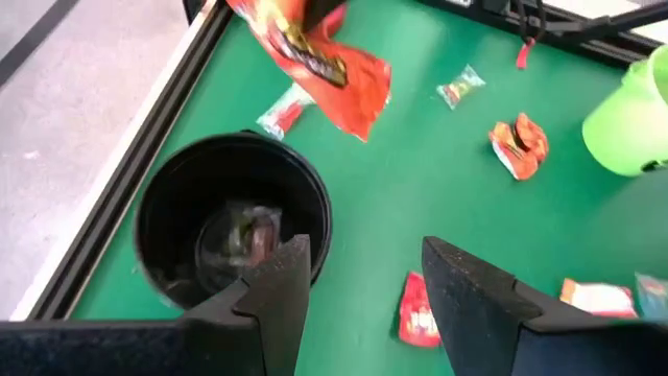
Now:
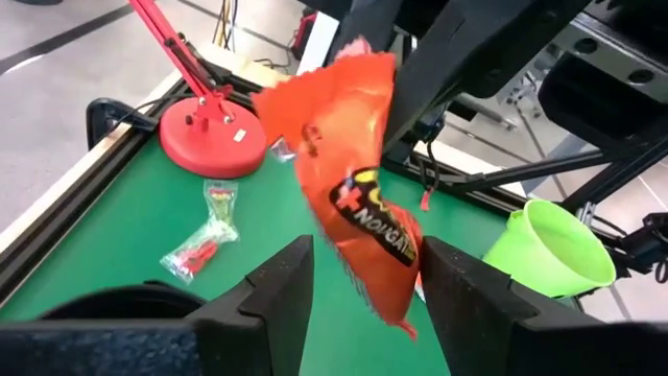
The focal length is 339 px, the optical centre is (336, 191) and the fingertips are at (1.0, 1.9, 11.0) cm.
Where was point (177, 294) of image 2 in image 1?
[269, 141]
